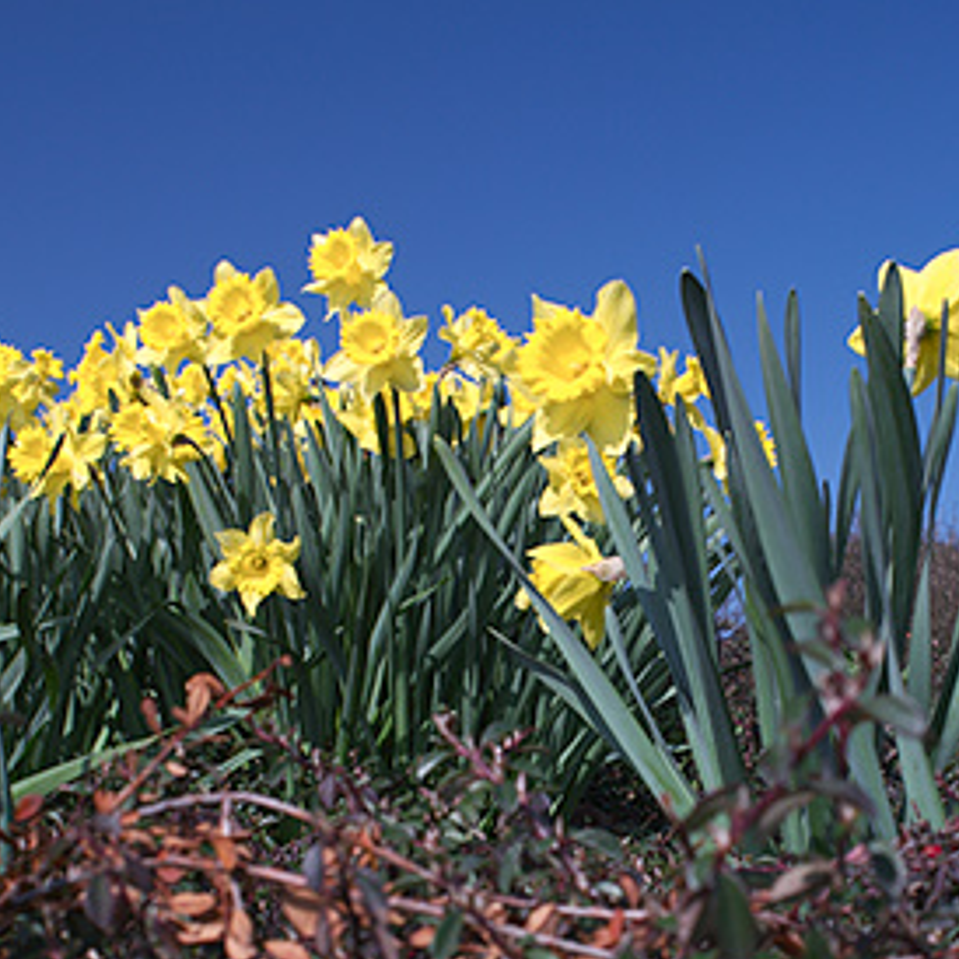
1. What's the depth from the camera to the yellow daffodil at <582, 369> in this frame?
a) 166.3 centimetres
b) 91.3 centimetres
b)
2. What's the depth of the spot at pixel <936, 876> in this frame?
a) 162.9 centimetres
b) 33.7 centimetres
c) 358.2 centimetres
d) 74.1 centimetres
d)
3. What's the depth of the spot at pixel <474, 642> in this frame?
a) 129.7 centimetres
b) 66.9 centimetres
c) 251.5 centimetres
a)
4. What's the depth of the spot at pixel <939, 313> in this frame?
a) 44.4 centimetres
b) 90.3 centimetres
b)
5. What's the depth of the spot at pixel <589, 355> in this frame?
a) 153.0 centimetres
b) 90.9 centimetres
b)
